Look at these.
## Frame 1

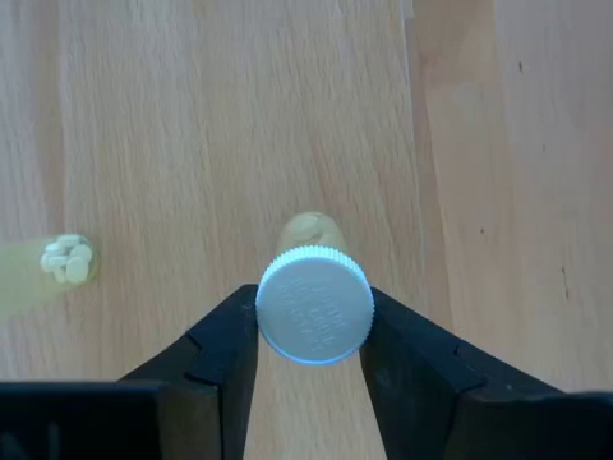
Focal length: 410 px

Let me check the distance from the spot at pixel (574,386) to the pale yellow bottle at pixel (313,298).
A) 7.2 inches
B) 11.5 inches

B) 11.5 inches

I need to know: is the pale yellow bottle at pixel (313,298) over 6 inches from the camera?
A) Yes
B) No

B) No

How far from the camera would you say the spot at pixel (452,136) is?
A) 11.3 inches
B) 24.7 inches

A) 11.3 inches

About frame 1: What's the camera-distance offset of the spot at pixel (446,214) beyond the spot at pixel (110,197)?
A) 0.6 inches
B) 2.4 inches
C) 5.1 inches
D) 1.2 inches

C) 5.1 inches

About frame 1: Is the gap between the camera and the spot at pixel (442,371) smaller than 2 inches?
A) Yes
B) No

B) No

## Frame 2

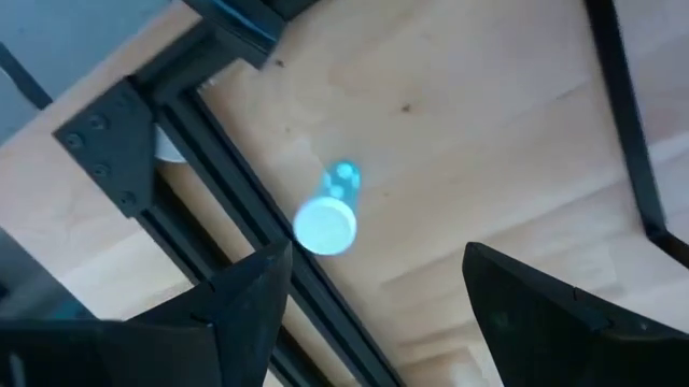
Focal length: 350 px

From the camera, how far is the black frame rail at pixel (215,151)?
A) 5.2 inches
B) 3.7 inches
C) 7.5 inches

C) 7.5 inches

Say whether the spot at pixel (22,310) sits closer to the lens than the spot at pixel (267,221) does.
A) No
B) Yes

A) No

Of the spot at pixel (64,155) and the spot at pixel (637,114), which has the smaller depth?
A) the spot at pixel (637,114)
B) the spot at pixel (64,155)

A) the spot at pixel (637,114)

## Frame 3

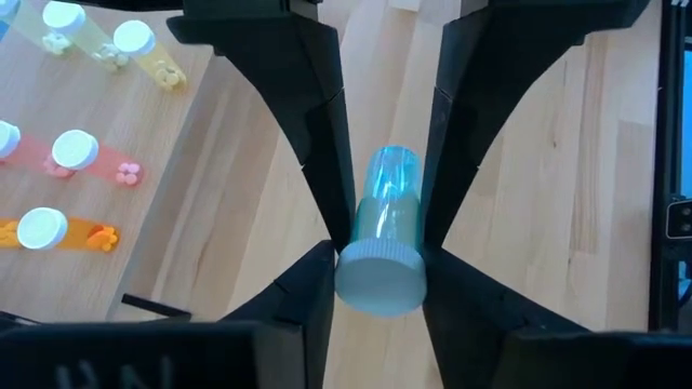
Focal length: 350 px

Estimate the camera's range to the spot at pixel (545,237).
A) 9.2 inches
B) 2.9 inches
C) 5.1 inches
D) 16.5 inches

D) 16.5 inches

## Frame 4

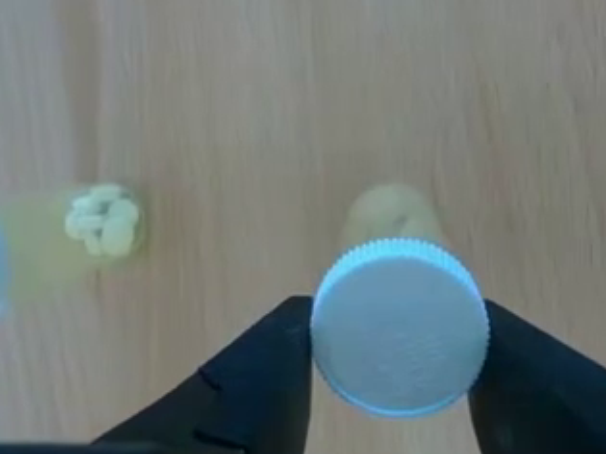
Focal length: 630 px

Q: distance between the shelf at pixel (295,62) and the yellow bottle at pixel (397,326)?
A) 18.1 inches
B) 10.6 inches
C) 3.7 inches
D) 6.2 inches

C) 3.7 inches

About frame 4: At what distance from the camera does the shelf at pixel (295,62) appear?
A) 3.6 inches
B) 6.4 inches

B) 6.4 inches

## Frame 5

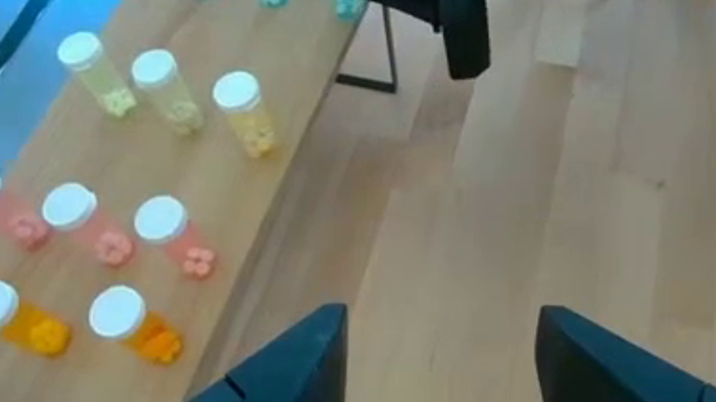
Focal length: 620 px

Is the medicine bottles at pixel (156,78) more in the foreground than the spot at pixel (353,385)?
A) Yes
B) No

A) Yes

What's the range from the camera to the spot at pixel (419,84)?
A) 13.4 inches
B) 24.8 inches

B) 24.8 inches

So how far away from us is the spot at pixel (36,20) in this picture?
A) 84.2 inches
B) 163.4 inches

A) 84.2 inches

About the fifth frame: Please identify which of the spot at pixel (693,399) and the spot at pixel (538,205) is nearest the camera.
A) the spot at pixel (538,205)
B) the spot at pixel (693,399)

B) the spot at pixel (693,399)

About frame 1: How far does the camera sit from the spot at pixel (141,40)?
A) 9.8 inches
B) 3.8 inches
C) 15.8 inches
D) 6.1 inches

D) 6.1 inches

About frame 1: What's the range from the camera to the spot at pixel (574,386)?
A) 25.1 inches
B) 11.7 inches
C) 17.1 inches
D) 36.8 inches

B) 11.7 inches

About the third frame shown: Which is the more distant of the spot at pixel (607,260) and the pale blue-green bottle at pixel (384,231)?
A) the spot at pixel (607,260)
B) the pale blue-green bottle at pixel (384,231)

A) the spot at pixel (607,260)

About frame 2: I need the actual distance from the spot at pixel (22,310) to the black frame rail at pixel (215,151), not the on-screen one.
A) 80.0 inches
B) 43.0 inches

A) 80.0 inches

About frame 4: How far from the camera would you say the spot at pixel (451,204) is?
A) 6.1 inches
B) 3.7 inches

A) 6.1 inches

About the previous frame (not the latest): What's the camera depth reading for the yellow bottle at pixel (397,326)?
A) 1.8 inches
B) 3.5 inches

B) 3.5 inches

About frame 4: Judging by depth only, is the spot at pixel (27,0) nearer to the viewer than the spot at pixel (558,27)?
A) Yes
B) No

B) No

